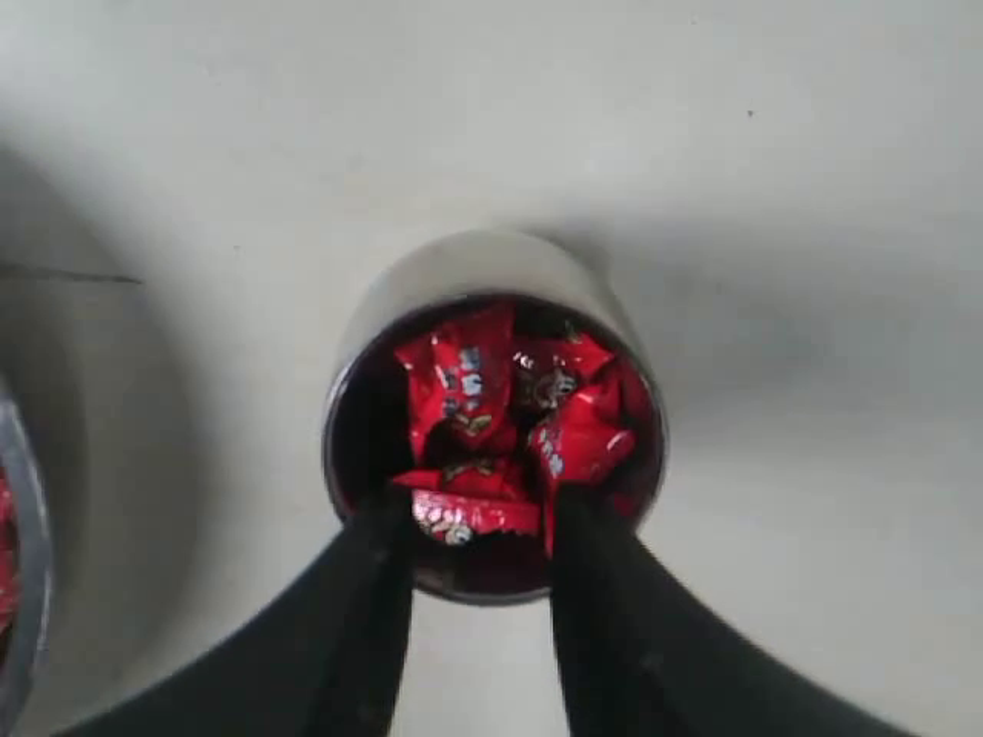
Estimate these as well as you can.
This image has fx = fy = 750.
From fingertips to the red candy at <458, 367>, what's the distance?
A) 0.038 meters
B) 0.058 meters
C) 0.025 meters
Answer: A
